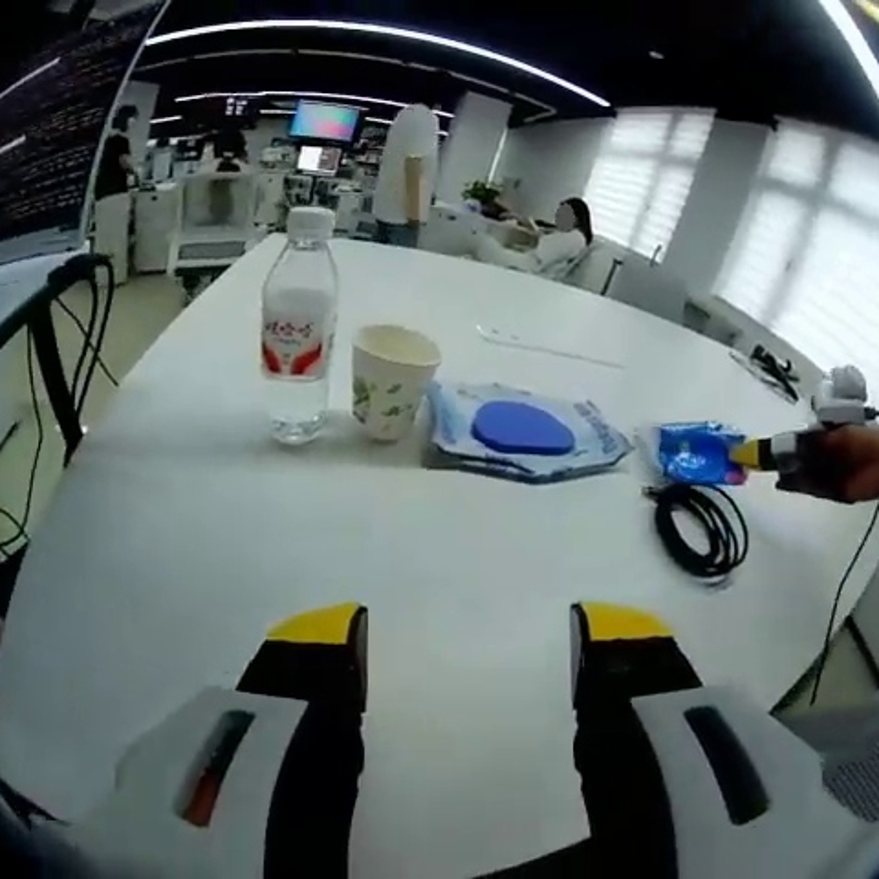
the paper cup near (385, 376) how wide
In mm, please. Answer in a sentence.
The paper cup near (385, 376) has a width of 56 millimetres.
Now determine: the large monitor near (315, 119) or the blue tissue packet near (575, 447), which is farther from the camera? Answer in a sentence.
Ranking the large monitor near (315, 119) and the blue tissue packet near (575, 447) by depth, the farther comes out as the large monitor.
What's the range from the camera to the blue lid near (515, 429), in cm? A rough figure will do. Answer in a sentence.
The z-distance from the camera to the blue lid near (515, 429) is 37 centimetres.
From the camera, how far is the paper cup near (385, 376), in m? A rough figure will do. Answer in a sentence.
Relative to the camera, the paper cup near (385, 376) sits at a depth of 0.28 metres.
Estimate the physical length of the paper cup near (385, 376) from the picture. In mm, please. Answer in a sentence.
Judging from the image, the paper cup near (385, 376) is about 91 millimetres long.
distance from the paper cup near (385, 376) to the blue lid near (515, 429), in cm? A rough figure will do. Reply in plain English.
Straight-line distance, the paper cup near (385, 376) to the blue lid near (515, 429): 15 centimetres.
